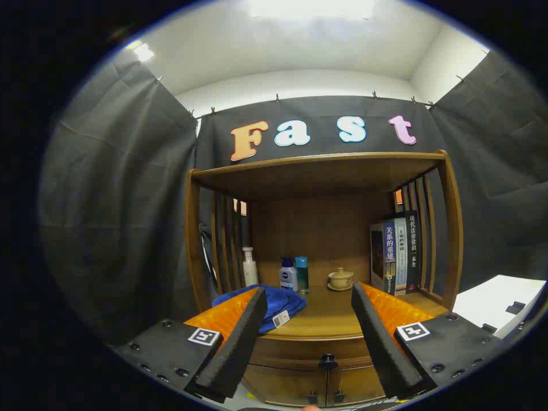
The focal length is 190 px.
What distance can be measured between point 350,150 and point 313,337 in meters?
1.23

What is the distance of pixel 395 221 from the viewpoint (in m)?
0.43

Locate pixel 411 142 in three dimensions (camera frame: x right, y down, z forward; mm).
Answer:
(996, -566, 1048)

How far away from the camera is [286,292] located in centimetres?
39.3

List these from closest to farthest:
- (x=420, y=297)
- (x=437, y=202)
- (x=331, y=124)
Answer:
1. (x=420, y=297)
2. (x=437, y=202)
3. (x=331, y=124)

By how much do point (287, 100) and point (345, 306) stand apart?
167.9 cm

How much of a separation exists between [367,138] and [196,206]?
4.042ft

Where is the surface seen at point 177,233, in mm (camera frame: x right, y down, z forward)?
(-618, 187, 1055)

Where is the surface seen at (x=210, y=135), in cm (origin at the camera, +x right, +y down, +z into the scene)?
(-57.5, -69.3, 145.2)

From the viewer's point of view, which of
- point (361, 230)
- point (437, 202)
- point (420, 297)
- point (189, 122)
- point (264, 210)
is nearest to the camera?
point (420, 297)

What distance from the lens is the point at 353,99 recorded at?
1.24 m

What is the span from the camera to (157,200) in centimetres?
96.3

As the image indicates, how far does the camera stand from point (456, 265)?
209 mm

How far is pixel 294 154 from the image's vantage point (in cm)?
124.8

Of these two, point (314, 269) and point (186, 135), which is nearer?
point (314, 269)

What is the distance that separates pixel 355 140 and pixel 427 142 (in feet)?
2.06

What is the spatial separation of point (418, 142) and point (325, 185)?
3.808 ft

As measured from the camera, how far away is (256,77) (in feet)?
5.07

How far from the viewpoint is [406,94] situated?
3.817 ft

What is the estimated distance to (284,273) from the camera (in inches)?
23.50

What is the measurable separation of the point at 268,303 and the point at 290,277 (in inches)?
9.13

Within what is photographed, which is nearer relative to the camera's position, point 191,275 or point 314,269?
point 191,275

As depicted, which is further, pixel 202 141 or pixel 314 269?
pixel 202 141
